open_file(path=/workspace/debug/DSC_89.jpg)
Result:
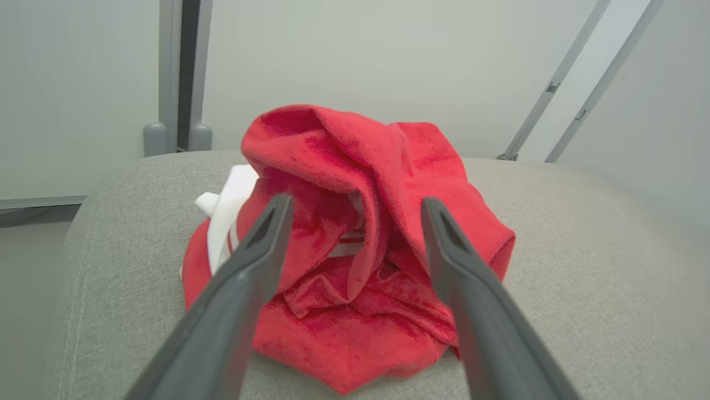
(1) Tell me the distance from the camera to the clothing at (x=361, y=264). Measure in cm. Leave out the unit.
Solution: 15.4
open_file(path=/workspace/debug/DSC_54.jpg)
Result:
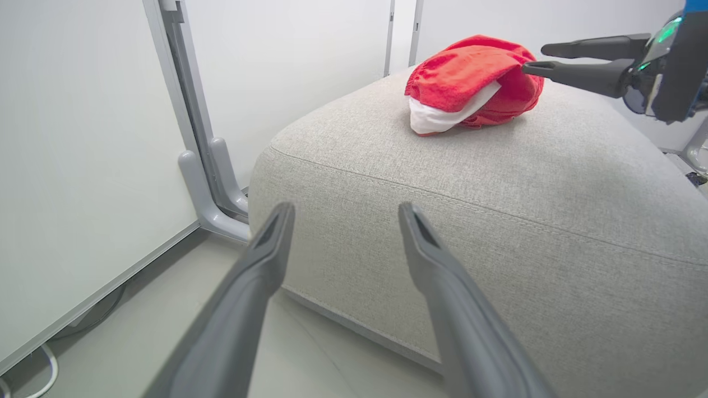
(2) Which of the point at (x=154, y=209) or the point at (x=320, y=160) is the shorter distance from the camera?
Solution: point at (x=320, y=160)
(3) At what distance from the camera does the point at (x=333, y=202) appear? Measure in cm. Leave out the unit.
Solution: 31.0
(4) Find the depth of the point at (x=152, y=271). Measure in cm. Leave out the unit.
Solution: 59.7
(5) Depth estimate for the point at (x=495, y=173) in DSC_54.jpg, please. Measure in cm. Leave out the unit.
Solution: 26.8
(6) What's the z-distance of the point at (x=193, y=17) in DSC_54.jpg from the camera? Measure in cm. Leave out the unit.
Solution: 47.8
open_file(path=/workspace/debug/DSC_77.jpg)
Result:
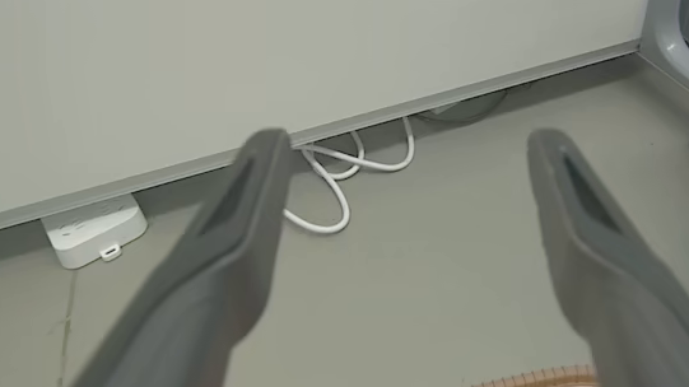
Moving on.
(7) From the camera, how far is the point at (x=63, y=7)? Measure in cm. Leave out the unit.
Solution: 54.2
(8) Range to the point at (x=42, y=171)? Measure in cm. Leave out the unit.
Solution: 65.1
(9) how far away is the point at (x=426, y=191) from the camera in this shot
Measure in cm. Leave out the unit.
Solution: 72.3
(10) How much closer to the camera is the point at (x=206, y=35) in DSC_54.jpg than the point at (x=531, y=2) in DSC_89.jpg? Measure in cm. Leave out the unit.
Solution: 30.3
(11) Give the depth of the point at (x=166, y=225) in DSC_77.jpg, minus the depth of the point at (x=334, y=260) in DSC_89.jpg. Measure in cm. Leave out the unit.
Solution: 57.3
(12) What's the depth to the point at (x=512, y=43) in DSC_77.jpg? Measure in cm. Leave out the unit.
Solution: 69.6
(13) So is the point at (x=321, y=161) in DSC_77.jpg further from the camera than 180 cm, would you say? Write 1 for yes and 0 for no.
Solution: 0
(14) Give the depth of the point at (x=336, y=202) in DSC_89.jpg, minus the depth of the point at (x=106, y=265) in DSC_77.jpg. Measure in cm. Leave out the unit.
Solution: -55.0
